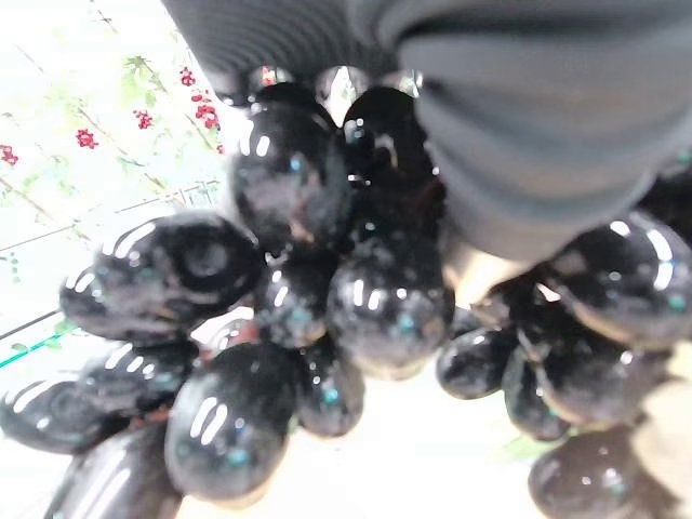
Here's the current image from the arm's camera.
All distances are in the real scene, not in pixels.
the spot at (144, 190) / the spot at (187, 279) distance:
72 centimeters.
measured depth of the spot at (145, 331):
7 centimeters.
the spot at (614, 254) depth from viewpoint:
6 centimeters.
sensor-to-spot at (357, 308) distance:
6 centimeters.
